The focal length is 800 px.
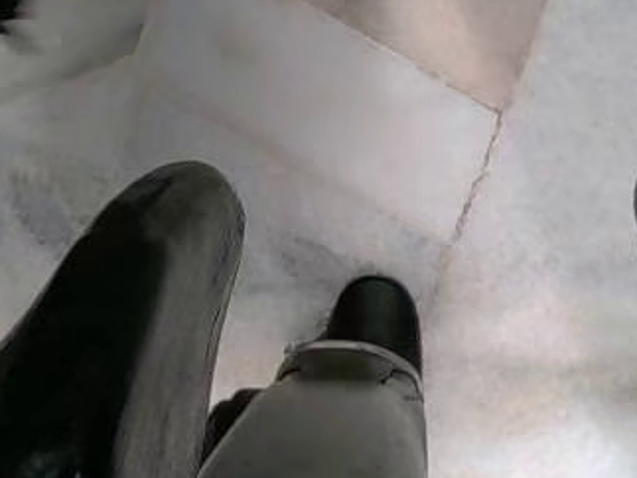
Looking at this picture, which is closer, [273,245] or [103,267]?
[103,267]

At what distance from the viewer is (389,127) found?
61.1 cm

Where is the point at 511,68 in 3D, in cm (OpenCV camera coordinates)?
(14.8, -13.1, 60.0)

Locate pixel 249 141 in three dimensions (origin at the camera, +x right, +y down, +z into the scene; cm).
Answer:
(-5.4, -7.7, 62.2)

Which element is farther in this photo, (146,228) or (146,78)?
(146,78)

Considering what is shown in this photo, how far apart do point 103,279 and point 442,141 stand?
55.5 cm

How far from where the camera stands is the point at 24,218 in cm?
64.5

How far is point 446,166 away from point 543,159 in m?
0.073

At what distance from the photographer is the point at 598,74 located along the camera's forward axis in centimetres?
59.4

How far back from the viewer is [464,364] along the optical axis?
61.5 centimetres

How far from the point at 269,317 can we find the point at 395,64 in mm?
219

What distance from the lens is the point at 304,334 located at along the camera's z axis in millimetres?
624

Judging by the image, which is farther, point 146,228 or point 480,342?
point 480,342

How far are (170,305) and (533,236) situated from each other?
0.560 meters

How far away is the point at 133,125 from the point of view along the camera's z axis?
632 millimetres

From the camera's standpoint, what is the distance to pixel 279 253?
2.046 ft

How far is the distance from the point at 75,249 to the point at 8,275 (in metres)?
0.616

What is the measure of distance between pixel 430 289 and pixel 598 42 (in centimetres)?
22.6

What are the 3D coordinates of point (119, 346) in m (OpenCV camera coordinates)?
(-0.016, 0.008, 0.063)

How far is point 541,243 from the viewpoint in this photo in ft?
1.980

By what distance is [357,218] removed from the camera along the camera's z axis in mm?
616
